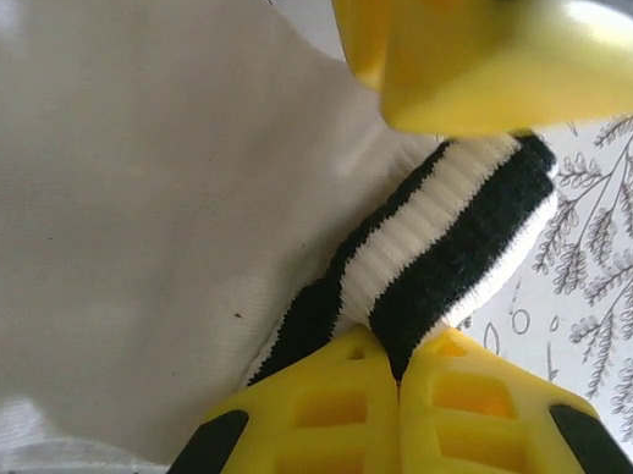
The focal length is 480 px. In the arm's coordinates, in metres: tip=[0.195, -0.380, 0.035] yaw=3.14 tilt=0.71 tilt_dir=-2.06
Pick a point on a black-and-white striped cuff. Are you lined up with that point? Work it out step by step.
Black-and-white striped cuff: pixel (464, 218)
Spot straight below the gripper: (366, 340)
Error right in the picture ≈ 0.005 m
Error up in the picture ≈ 0.025 m
Picture right, in the arm's axes = (cos(yaw), sin(yaw)) = (cos(3.14), sin(3.14)) = (-1.000, 0.002)
Picture up, in the arm's axes = (-sin(yaw), cos(yaw)) = (-0.002, -1.000)
Move = error right * picture right + error up * picture up = 0.005 * (-1.000, 0.002) + 0.025 * (-0.002, -1.000) = (-0.005, -0.025) m
New position = tip + move = (0.195, -0.380) + (-0.005, -0.025) = (0.190, -0.405) m
Length of the move = sqrt((-0.005)^2 + (-0.025)^2) = 0.025 m
Lined up (within 0.02 m)? 0.025 >= 0.02, so no
